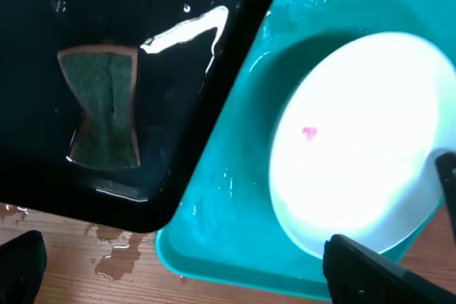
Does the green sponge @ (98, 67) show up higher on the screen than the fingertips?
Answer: Yes
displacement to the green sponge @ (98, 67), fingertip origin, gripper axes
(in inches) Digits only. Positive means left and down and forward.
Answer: [+2.3, -1.3, +5.0]
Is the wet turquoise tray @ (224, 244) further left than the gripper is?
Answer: No
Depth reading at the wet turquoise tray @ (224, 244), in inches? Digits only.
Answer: 12.1
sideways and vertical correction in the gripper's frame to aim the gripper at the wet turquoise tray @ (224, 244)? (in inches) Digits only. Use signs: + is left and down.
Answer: [-1.6, +6.2]
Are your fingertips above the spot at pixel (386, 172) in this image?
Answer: No
